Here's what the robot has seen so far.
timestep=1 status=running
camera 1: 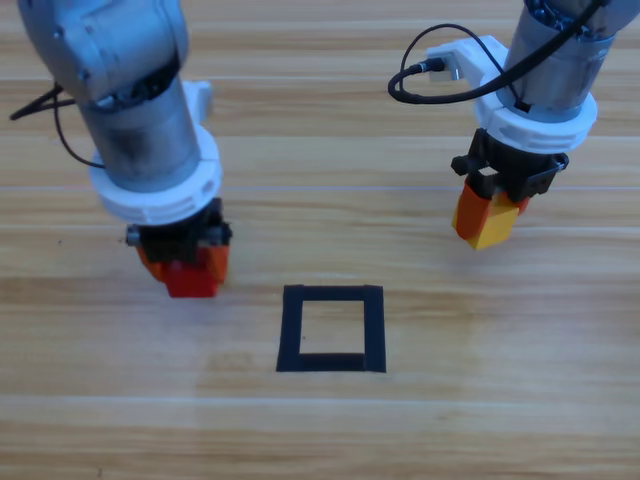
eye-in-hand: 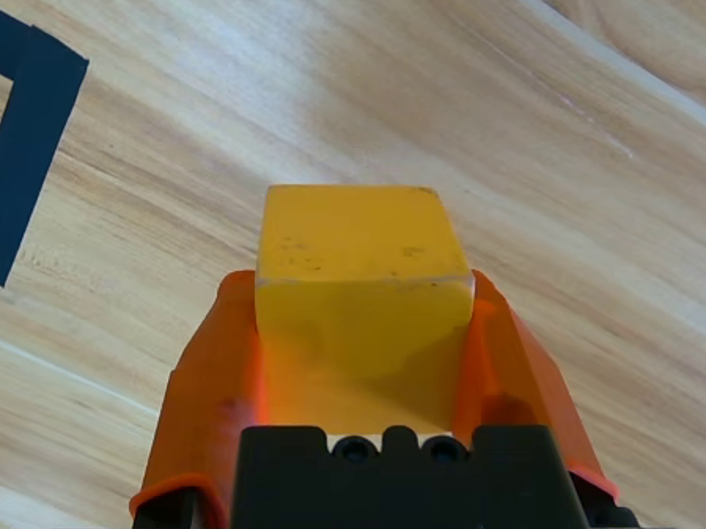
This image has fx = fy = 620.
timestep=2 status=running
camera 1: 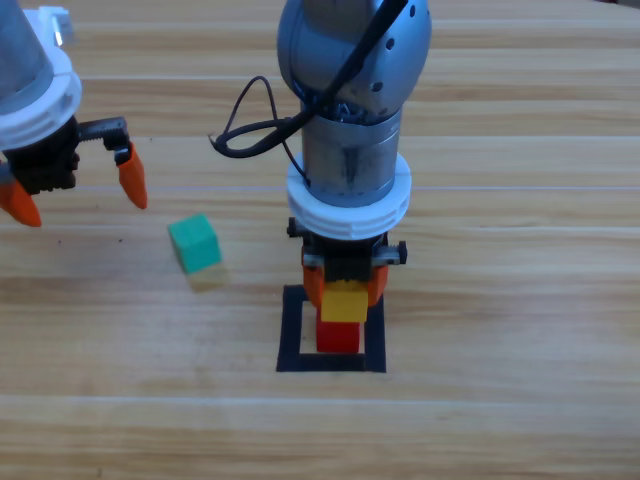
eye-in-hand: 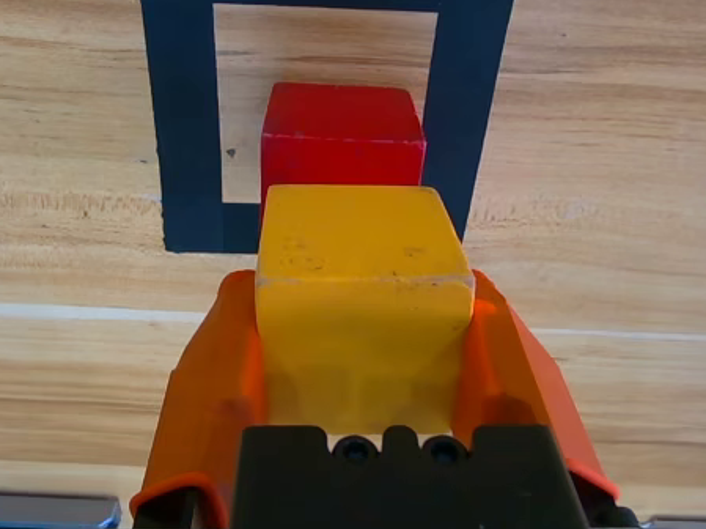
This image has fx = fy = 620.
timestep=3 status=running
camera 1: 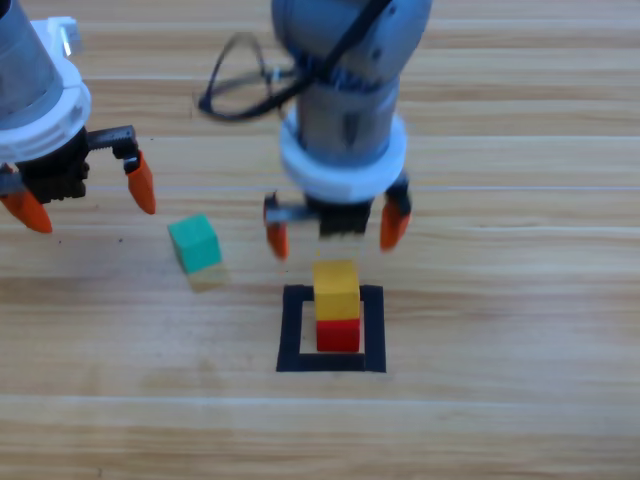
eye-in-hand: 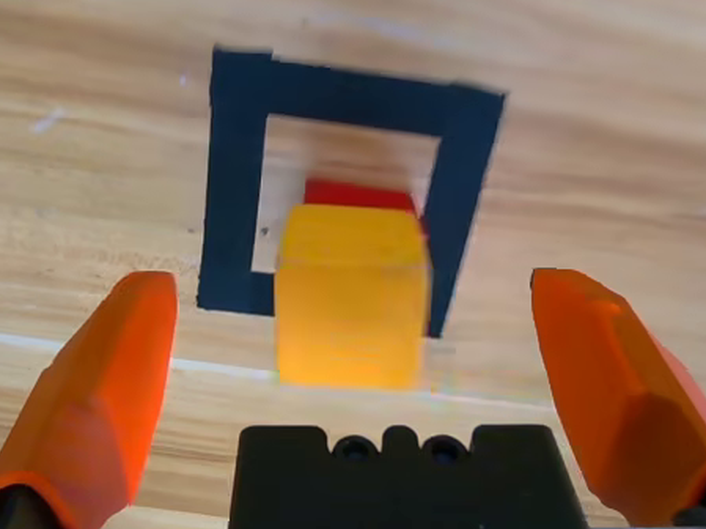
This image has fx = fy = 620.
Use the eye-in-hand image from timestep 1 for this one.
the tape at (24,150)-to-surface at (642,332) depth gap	3.3 centimetres
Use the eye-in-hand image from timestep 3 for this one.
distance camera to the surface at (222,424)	27.8 centimetres
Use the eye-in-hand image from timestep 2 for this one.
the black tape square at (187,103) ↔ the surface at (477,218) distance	10.0 centimetres
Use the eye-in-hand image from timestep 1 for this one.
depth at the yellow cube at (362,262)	11.8 centimetres
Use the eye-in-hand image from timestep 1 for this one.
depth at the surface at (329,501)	7.2 centimetres
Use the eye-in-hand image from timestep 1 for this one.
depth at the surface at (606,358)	24.8 centimetres
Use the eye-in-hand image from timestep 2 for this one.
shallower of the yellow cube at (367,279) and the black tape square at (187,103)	the yellow cube
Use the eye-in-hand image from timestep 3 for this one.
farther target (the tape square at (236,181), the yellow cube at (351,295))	the tape square
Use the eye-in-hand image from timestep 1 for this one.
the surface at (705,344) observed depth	24.4 centimetres
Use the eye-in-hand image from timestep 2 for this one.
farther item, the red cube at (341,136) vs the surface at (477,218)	the surface at (477,218)
